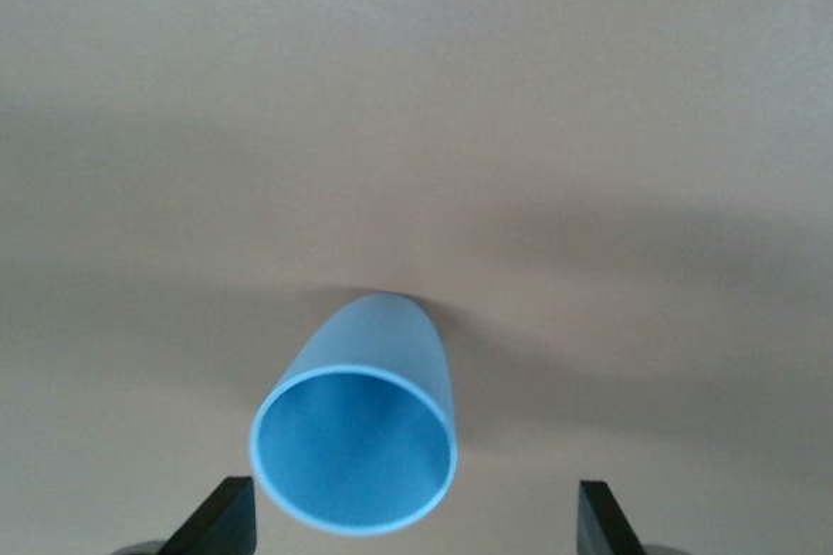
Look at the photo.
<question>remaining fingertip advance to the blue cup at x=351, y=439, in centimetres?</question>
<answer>about 10.1 cm</answer>
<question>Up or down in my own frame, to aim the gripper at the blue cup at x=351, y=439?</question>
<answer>down</answer>
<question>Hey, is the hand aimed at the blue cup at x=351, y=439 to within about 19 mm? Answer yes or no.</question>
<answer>no</answer>
